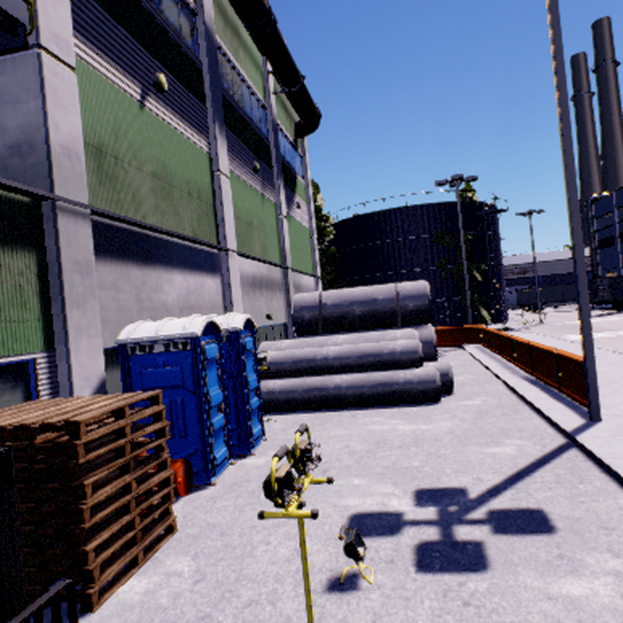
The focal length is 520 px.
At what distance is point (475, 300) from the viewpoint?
4915 centimetres

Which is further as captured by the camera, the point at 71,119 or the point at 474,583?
the point at 71,119

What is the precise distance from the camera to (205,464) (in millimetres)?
8970

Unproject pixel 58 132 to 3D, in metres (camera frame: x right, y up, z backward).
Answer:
(-4.24, 3.00, -8.62)

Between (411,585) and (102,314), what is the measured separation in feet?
23.7

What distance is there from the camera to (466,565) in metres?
5.44

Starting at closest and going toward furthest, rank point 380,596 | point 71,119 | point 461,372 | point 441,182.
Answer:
1. point 380,596
2. point 71,119
3. point 461,372
4. point 441,182

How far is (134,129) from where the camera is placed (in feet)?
38.0

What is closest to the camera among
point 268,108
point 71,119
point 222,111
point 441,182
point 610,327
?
point 71,119

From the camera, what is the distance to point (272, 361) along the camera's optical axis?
15836 millimetres

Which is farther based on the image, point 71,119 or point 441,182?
point 441,182

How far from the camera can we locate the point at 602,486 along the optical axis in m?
7.22

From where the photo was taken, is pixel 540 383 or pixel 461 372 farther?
pixel 461 372

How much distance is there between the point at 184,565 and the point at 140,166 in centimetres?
878

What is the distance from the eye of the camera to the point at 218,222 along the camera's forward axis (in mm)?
16224

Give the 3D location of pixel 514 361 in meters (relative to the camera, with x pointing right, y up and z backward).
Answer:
(7.60, -1.87, -19.33)

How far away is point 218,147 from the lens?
16.3m

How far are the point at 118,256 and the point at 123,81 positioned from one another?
405 centimetres

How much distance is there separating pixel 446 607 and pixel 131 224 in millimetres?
9141

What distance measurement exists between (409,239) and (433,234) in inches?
90.5

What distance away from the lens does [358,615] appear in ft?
15.6

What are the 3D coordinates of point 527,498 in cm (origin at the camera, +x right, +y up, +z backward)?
(296, -256, -708)

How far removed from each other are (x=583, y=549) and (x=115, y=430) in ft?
17.8
